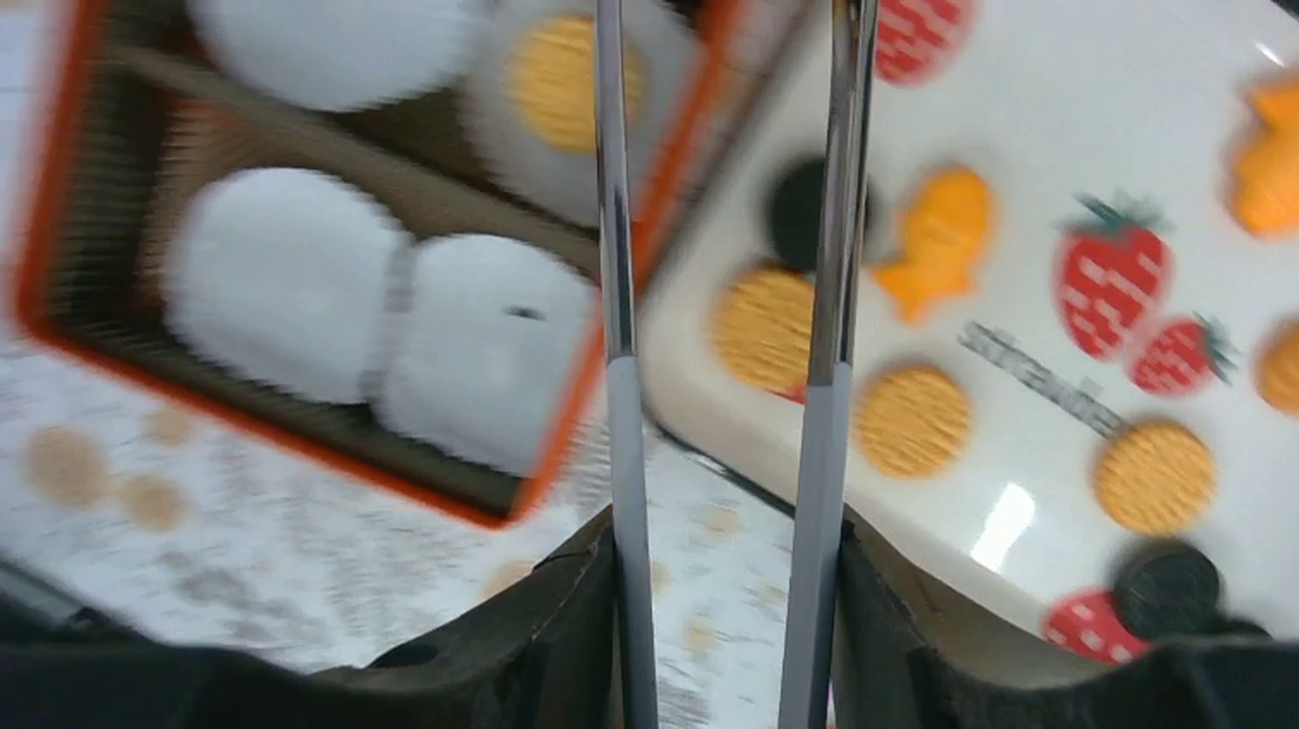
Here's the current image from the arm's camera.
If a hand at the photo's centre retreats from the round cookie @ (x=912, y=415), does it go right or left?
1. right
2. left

2

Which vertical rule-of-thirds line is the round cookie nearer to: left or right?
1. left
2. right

2

